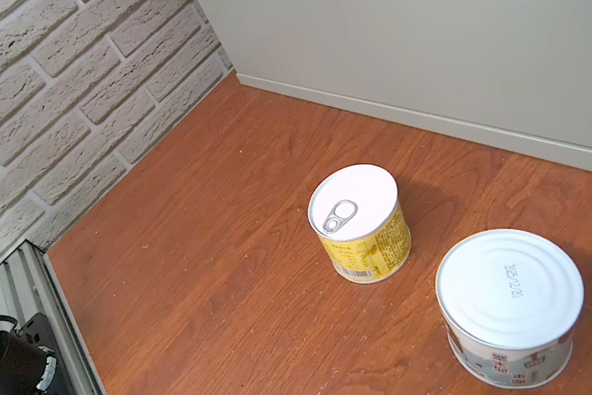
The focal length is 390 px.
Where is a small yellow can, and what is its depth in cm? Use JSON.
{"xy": [359, 229], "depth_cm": 30.2}
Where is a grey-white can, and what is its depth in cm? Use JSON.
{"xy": [508, 307], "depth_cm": 22.1}
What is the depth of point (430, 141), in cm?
40.5
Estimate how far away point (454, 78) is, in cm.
34.2
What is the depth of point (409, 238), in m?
0.337
